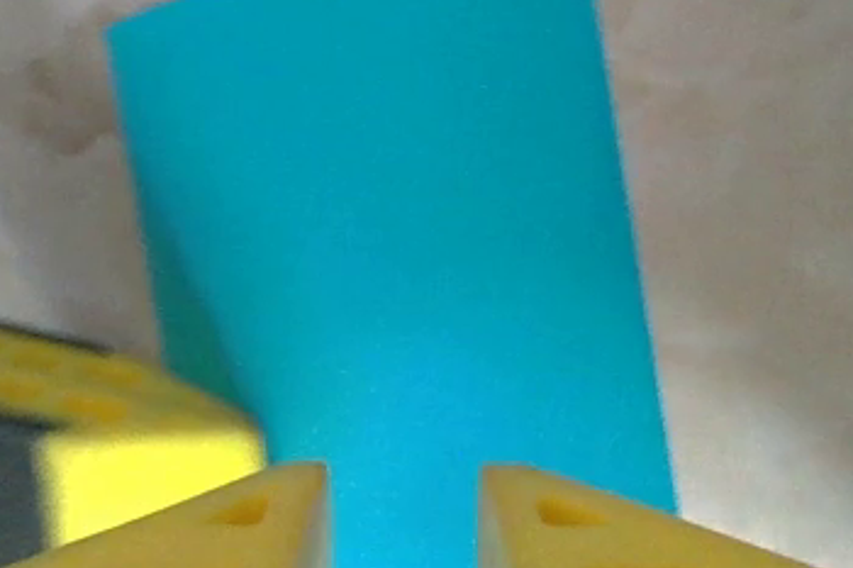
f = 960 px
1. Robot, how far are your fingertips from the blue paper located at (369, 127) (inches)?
2.3 inches
